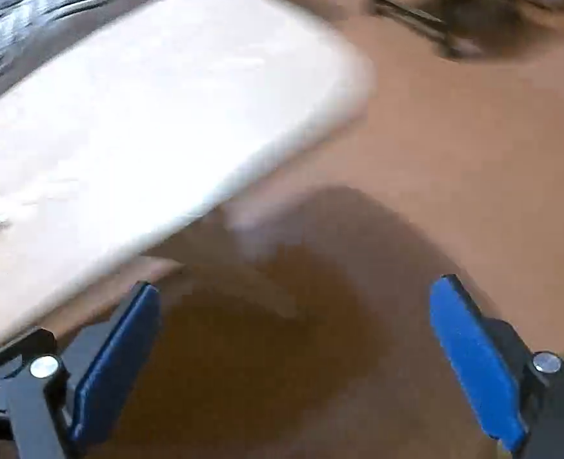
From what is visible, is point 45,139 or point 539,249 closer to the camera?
point 45,139

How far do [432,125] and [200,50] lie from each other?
0.623m

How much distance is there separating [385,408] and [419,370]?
8.2 cm

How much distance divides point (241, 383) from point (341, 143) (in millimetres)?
566

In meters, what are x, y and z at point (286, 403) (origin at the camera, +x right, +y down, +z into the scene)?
(0.006, 0.289, 0.611)

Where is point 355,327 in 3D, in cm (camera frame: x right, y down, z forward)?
(12.3, 16.9, 65.7)

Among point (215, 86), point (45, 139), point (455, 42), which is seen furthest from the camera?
point (455, 42)

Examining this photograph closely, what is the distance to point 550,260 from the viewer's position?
0.609 metres

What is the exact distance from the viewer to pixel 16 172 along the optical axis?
399 millimetres

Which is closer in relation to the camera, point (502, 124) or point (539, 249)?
point (539, 249)

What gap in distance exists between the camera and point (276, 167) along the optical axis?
0.307 m

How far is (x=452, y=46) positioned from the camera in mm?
955

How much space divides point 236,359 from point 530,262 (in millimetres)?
558

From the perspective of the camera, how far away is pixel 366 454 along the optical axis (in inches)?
20.98

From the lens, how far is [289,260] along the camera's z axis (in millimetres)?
761

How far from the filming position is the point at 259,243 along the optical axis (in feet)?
2.629

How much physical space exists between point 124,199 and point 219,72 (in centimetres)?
17.3

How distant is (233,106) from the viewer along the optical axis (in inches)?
13.75

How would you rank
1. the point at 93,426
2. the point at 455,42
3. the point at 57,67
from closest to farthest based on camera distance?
1. the point at 93,426
2. the point at 57,67
3. the point at 455,42

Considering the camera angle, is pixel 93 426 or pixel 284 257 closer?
pixel 93 426

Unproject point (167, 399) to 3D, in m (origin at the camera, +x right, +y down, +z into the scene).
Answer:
(-0.208, 0.313, 0.657)

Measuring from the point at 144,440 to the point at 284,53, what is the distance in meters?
0.666

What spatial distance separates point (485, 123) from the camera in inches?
32.38
